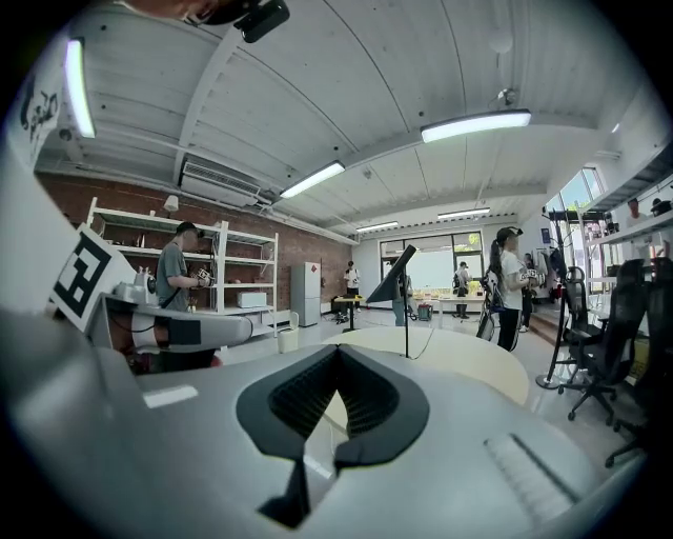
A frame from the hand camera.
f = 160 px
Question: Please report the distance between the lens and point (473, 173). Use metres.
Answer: 1.794 metres

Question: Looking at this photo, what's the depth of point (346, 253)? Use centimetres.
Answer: 539.1 centimetres

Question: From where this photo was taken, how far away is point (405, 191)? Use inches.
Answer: 103.2 inches

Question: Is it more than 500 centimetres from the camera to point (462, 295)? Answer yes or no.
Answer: No

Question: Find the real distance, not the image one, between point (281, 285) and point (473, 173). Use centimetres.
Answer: 406.2 centimetres

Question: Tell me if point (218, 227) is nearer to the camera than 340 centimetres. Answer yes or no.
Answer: Yes

